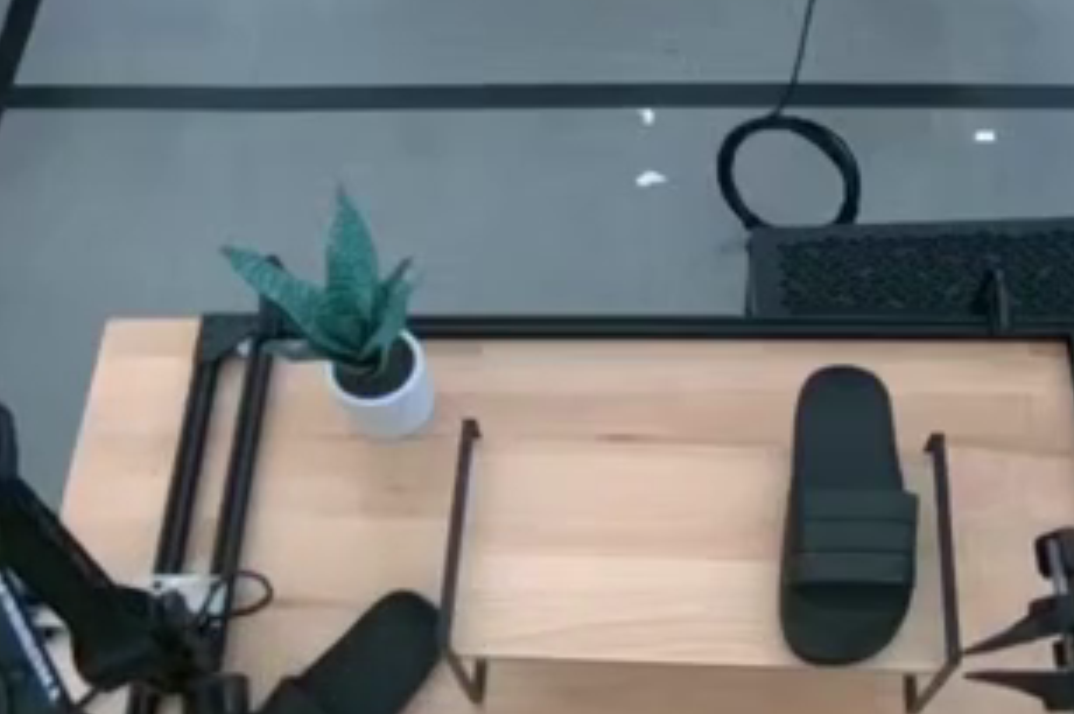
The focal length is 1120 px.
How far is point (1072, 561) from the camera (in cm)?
80.6
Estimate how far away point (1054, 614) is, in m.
0.80
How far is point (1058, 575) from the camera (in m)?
0.83
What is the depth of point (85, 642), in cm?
88.0
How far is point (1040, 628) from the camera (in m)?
0.81
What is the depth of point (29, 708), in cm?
68.6
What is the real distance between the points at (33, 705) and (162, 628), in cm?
23.7
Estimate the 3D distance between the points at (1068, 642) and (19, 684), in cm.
70.9
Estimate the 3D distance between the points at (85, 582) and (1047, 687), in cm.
71.6
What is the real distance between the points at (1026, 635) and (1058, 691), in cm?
4.5
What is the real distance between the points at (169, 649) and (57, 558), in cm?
14.1
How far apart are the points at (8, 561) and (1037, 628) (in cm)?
74.2
